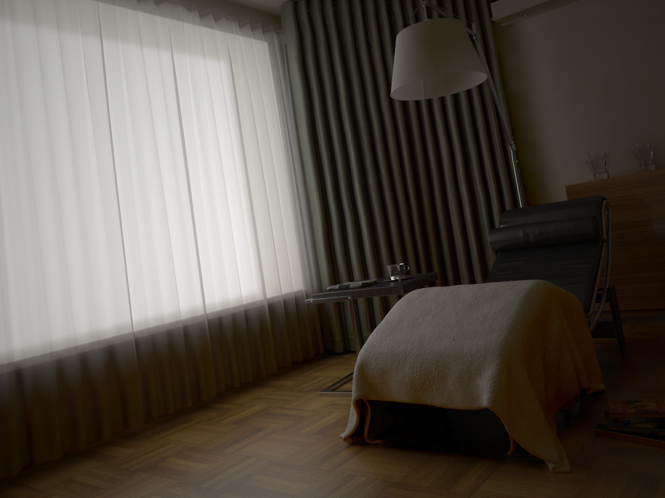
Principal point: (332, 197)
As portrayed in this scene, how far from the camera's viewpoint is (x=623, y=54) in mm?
3845

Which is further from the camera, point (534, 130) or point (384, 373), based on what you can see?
point (534, 130)

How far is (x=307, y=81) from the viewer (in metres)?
4.07

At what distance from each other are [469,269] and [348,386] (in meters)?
1.44

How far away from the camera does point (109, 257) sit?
279 centimetres

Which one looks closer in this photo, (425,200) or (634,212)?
(634,212)

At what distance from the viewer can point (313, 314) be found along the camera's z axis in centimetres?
386

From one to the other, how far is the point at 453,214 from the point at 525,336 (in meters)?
2.20

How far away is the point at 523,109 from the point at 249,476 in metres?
3.27

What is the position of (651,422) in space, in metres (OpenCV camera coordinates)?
(1.03, 0.73, 1.86)

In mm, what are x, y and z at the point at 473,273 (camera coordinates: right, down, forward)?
(1004, 547, 4097)

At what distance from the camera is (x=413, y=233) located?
4.05 metres

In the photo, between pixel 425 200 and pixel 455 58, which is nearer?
pixel 455 58

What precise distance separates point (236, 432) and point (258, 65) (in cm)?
236

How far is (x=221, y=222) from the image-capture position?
3.40 meters

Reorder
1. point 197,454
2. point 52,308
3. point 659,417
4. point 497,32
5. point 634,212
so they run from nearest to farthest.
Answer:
point 659,417 < point 197,454 < point 52,308 < point 634,212 < point 497,32

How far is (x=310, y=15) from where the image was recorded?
4.07m

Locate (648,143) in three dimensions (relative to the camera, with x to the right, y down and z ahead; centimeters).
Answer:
(192, -33, 349)

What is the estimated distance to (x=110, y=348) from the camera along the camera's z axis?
276 cm

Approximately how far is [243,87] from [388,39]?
3.66 ft

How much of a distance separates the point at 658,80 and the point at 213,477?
3.52m

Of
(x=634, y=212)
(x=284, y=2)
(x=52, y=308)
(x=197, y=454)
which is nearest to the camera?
(x=197, y=454)

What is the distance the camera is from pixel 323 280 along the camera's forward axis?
3.94 m
